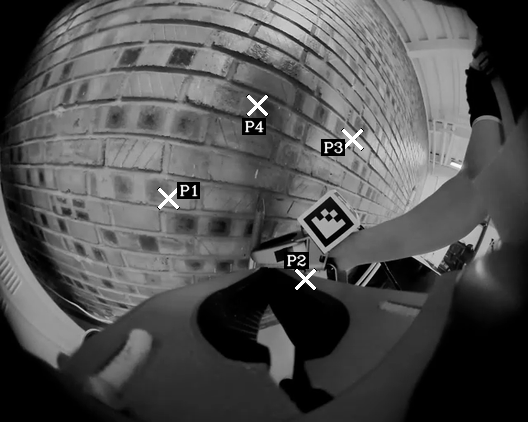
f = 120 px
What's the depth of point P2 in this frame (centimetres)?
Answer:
Roughly 7.8 cm from the viewpoint.
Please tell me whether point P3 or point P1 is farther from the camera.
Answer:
That's point P3.
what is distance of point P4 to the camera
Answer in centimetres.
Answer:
Estimated at 18.4 cm.
